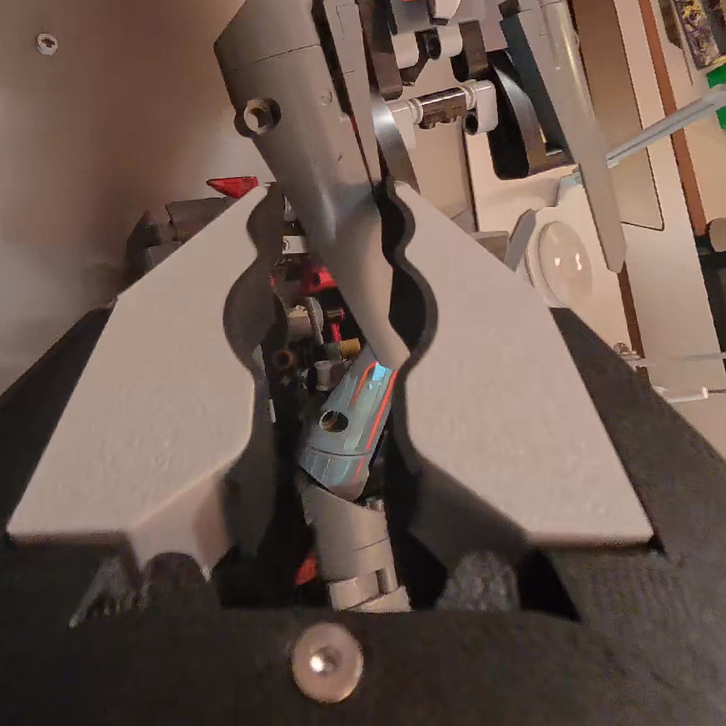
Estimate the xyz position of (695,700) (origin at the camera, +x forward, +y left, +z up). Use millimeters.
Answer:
(55, -26, -25)

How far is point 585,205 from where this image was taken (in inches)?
18.50

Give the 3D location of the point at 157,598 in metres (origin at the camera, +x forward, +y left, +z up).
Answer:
(0.061, 0.020, -0.021)

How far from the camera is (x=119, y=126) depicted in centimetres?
23.2

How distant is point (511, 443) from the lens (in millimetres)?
77

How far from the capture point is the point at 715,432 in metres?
0.572

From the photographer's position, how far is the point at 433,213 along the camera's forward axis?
4.53 inches

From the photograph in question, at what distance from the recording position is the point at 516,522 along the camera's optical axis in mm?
70

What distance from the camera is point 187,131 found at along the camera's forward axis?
0.253m

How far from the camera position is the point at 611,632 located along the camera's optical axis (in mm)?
62

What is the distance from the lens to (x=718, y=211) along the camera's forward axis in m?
1.658
